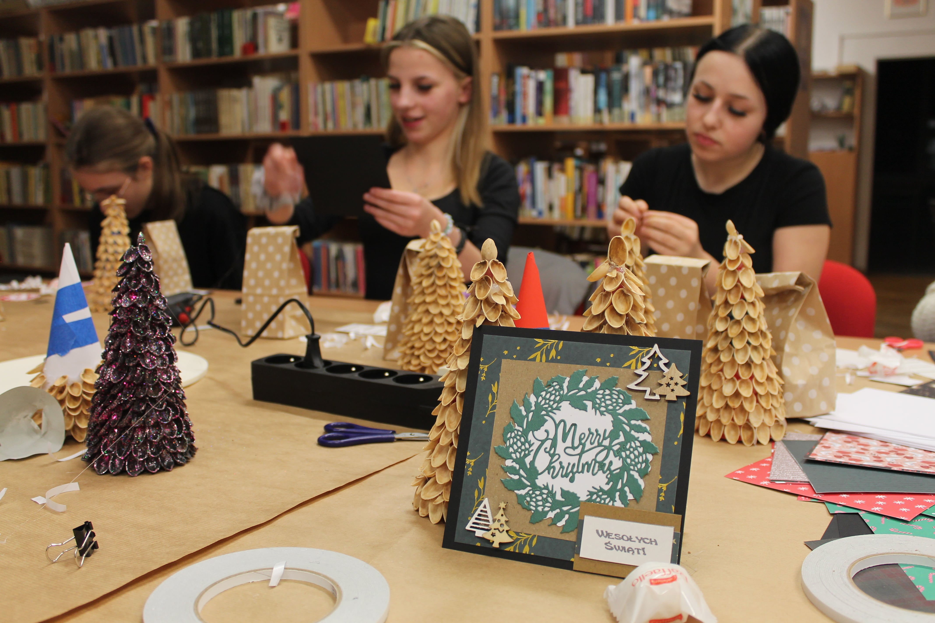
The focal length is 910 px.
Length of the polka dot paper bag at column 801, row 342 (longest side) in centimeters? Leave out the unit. 14.8
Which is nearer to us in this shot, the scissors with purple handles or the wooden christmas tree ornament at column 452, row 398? wooden christmas tree ornament
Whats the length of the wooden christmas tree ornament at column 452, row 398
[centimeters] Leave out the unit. 21.5
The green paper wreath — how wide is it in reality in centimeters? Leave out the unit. 9.8
